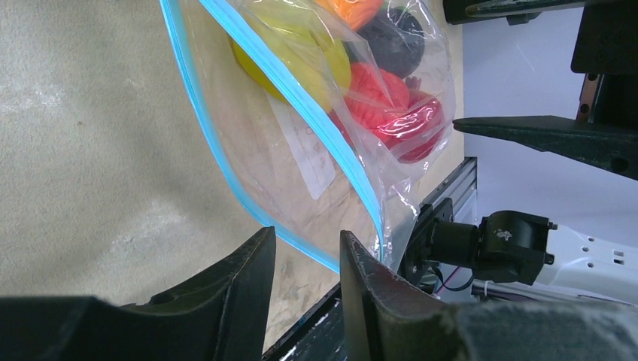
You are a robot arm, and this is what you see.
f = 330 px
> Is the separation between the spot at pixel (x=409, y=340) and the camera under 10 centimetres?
yep
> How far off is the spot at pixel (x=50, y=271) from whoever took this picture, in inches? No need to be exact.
about 5 inches
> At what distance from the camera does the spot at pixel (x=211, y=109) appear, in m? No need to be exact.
about 0.19 metres
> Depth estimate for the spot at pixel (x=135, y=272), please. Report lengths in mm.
about 166 millimetres
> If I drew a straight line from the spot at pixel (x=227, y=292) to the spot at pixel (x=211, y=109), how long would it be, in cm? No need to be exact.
about 14 centimetres
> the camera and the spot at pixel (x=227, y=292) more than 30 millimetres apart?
yep
